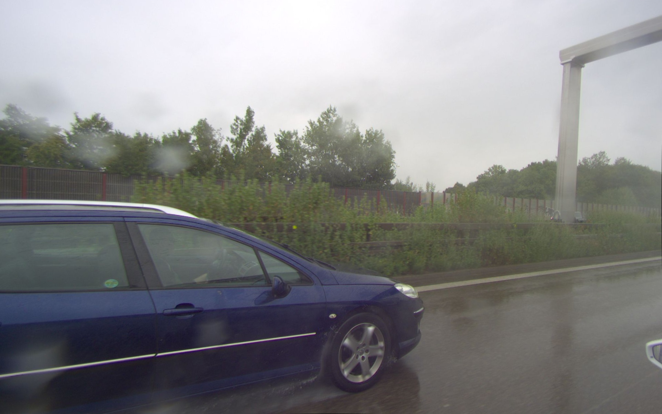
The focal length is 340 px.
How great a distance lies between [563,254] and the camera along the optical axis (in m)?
11.4

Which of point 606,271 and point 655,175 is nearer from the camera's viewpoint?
point 606,271

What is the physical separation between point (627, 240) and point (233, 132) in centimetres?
3015

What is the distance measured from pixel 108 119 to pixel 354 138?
20.6 meters

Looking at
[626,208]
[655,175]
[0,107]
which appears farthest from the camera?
[655,175]

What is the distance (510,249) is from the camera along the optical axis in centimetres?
990

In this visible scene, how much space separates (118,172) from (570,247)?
2609 cm

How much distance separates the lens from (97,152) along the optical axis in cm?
2302

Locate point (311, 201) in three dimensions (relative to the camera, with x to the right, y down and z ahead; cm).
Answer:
(-47, -16, 734)

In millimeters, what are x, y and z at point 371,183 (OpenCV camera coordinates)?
(4079, -2665, 36514)

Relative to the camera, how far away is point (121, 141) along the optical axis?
74.9ft

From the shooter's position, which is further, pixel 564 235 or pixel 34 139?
pixel 34 139

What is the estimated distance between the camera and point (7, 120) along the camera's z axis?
23.5m

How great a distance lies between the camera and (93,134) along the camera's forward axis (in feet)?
81.3

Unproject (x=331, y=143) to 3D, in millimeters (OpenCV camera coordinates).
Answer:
(-187, -7006, 37144)

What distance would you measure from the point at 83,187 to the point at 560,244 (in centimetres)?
2662

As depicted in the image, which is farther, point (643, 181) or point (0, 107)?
point (643, 181)

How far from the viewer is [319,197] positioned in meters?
7.40

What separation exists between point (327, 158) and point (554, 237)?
22600 millimetres

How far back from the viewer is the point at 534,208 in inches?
508

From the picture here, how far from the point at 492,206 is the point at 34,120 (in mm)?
30506

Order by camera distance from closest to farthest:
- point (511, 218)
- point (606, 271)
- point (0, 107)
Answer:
1. point (511, 218)
2. point (606, 271)
3. point (0, 107)

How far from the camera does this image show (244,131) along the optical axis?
3195cm
